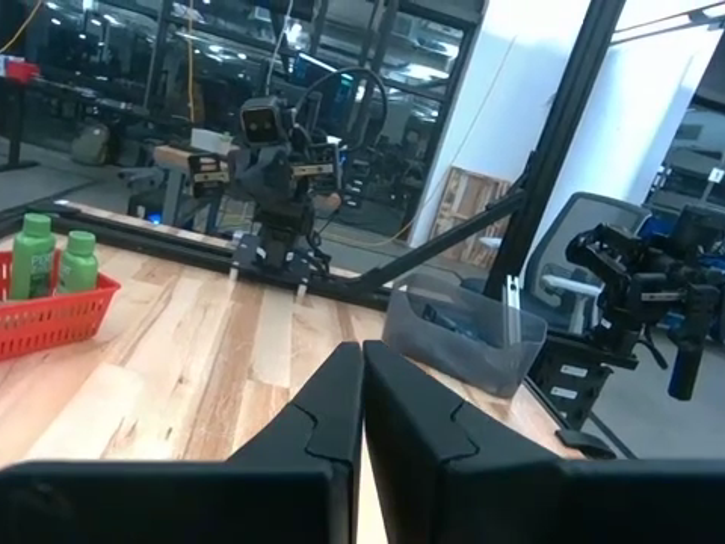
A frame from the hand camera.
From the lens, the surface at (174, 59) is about 11 feet away.
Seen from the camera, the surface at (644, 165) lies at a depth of 12 feet.
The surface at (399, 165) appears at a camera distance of 14 feet.
